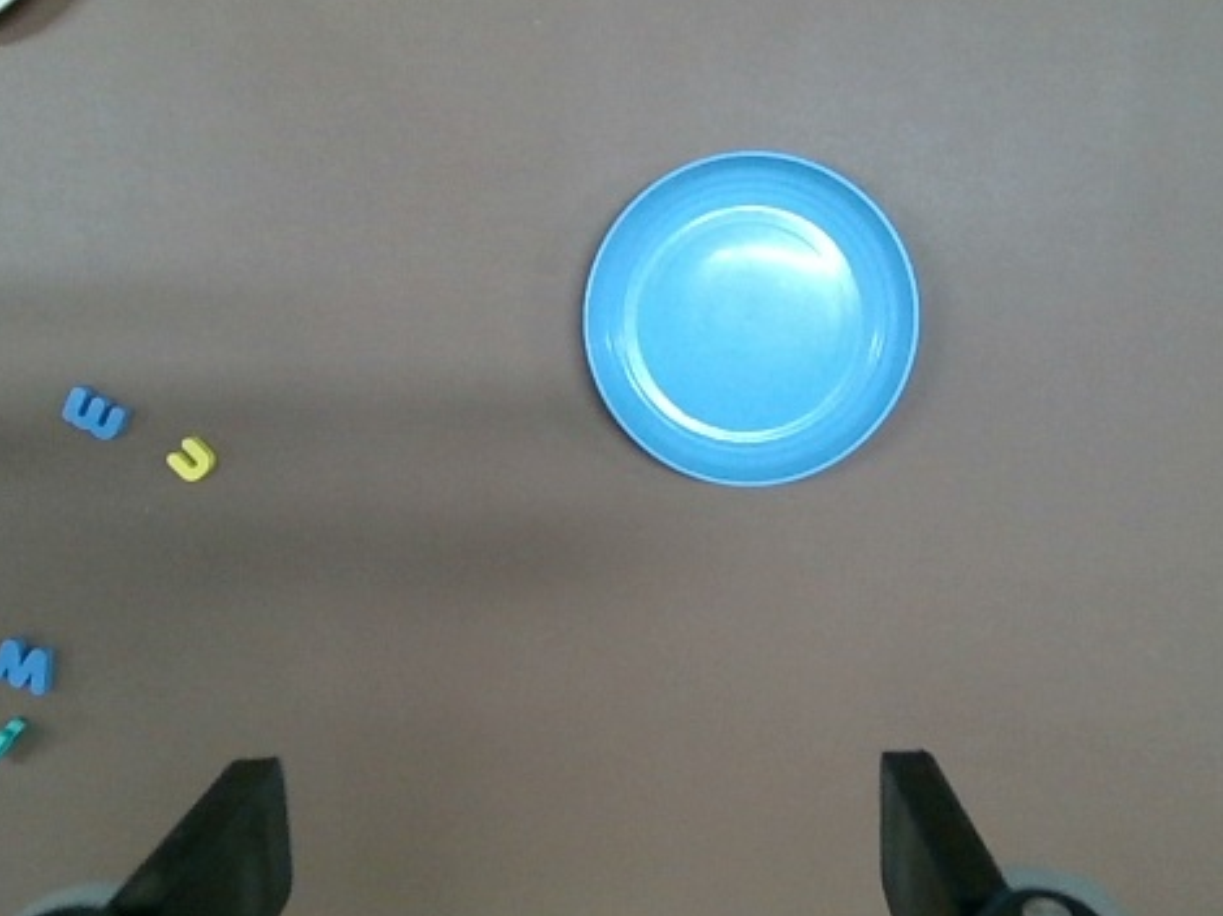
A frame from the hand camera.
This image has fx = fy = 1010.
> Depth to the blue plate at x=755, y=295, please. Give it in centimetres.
61
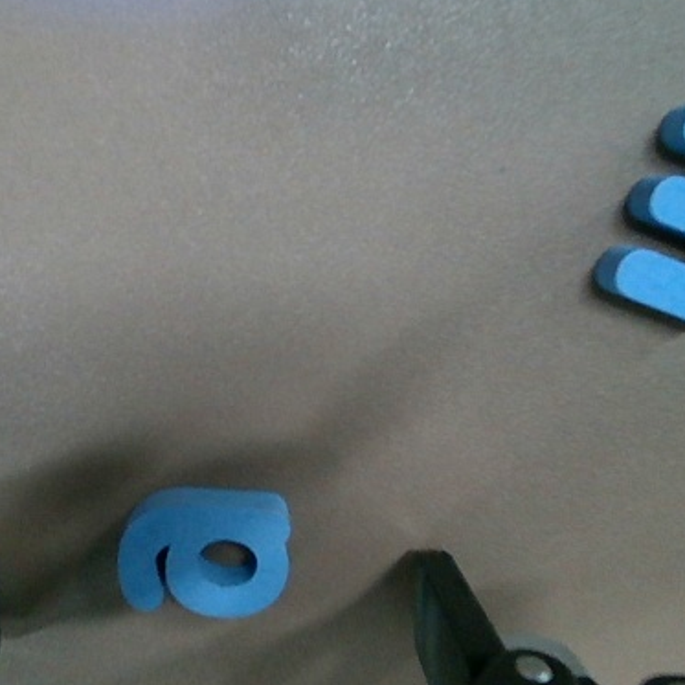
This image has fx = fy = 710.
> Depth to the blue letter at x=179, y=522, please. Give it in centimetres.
13
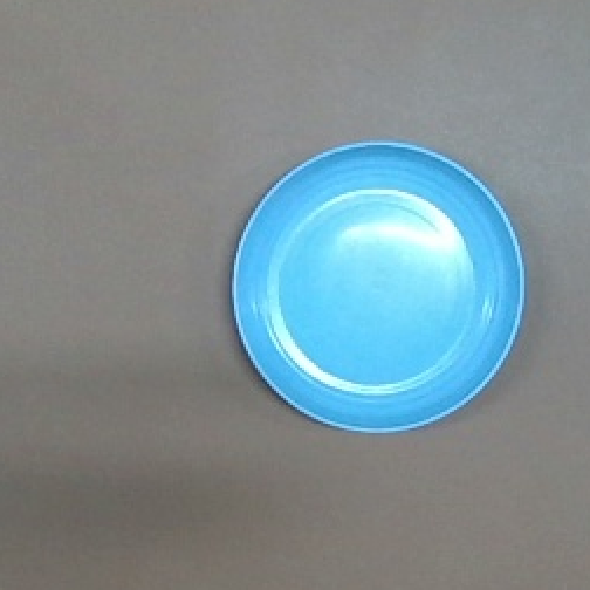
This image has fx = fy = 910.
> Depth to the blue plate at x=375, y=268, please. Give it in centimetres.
63
